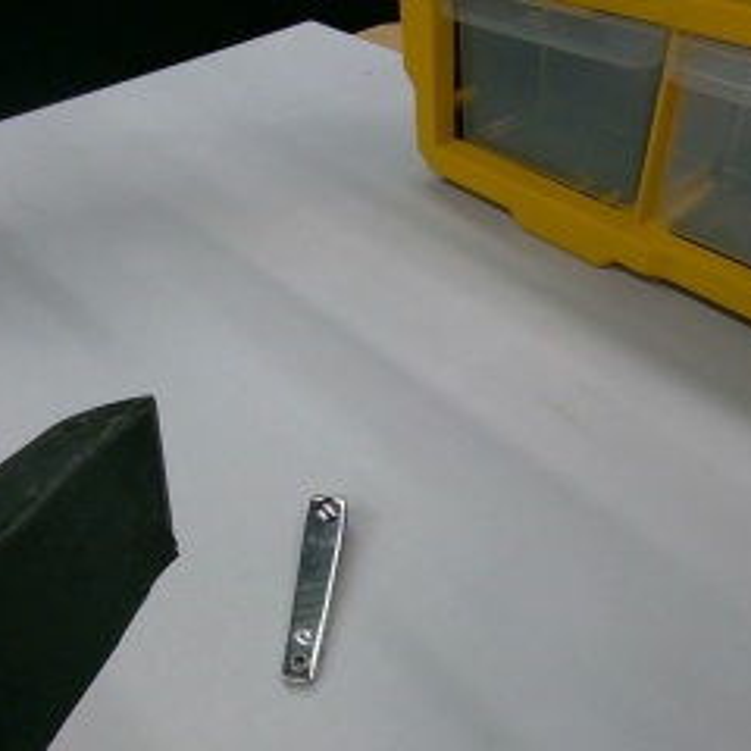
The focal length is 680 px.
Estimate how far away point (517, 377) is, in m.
0.269
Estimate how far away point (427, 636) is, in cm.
19.5
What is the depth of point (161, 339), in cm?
29.2
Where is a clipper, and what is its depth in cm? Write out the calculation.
Position in the image: (314, 586)
Opposite edges: (300, 684), (329, 499)
Span in pixels = sqrt((329 - 300)**2 + (684 - 499)**2) = 187 px
Physical span ~ 5.6 cm
Distance from the camera = focal length * physical span / span in pixels = 680 * 5.6 / 187 = 20.4 cm
